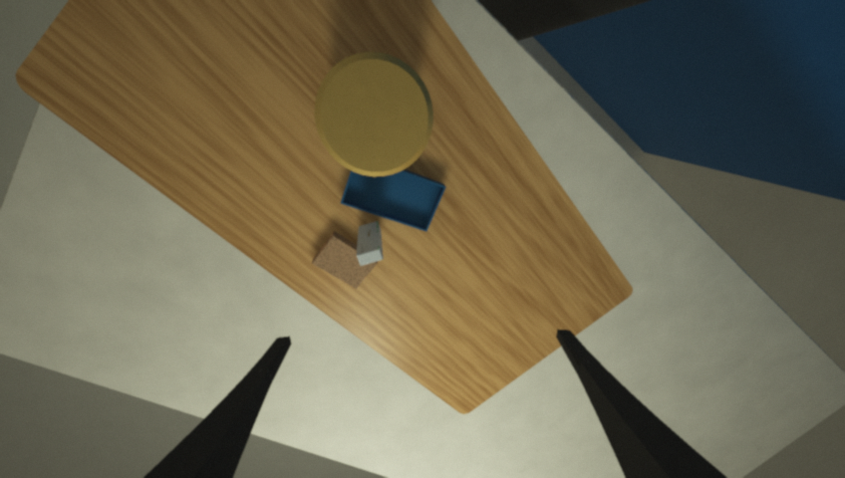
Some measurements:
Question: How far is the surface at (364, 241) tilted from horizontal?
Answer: Approximately 90°.

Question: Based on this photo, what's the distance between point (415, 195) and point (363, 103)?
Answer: Approximately 14.9 cm.

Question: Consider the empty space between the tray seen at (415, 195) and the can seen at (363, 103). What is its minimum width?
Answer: Approximately 0.5 cm.

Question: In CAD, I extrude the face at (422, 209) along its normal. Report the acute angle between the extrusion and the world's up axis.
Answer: Approximately 0°.

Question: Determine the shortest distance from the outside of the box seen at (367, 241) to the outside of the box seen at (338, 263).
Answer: Approximately 1.2 cm.

